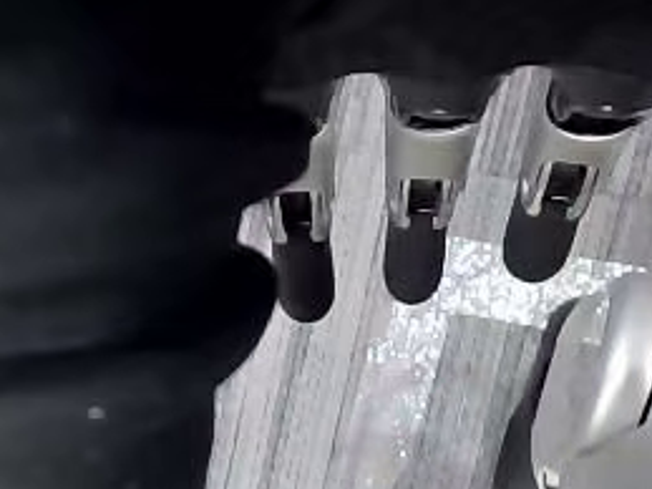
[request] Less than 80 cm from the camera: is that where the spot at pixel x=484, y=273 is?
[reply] yep
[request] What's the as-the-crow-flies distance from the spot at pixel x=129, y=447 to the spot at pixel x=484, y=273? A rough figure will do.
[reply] approx. 55 cm
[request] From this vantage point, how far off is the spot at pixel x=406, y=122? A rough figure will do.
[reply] approx. 16 cm
